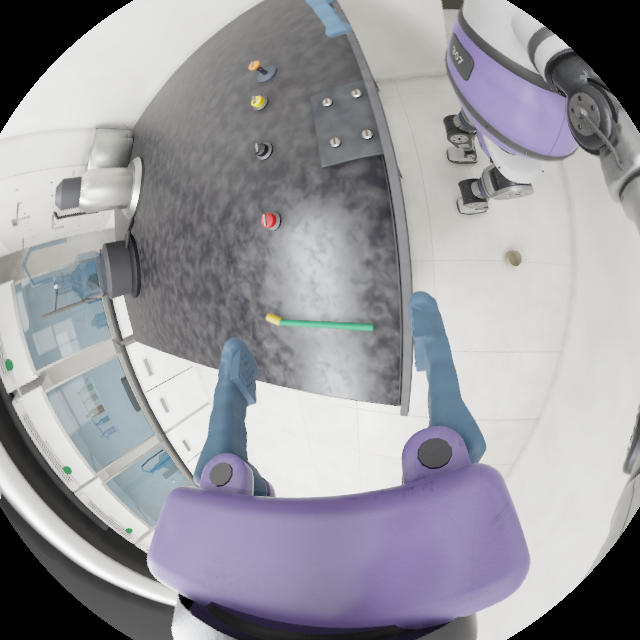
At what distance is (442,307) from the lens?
4.172 ft

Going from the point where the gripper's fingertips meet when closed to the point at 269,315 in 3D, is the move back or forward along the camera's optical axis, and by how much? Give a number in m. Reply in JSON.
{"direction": "forward", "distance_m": 0.440}

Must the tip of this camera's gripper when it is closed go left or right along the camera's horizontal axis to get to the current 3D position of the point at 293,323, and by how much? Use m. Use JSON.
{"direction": "left", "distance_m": 0.069}

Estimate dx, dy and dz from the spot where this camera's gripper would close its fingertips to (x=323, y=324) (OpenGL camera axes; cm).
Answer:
(0.4, -0.1, -37.3)

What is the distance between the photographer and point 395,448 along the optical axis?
1768 mm

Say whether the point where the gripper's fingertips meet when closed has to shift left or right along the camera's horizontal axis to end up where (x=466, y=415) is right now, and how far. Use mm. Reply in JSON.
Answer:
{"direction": "right", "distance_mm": 40}

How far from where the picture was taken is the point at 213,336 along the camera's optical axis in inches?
30.07

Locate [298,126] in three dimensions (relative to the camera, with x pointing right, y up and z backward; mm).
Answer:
(-51, 463, -391)

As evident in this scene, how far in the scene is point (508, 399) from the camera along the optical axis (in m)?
1.172

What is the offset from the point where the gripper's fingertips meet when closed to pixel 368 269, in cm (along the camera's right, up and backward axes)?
(9.4, 11.2, -30.4)

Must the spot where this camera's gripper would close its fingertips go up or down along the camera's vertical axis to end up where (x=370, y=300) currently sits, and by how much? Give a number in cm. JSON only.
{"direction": "up", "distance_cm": 5.0}

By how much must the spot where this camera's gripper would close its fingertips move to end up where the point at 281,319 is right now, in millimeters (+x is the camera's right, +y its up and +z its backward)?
(-103, 10, -432)

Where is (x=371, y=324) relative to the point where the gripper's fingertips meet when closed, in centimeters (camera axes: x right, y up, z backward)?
(10.4, -0.1, -32.5)

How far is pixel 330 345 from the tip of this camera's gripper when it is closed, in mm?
406

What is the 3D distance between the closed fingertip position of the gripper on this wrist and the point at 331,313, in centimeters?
37.5

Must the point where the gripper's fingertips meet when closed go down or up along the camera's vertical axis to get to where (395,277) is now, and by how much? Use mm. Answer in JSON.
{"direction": "up", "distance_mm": 93}

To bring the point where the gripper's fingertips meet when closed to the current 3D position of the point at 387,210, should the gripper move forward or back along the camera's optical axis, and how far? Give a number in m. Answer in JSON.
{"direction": "forward", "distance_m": 0.247}

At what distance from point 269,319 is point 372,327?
0.269 meters
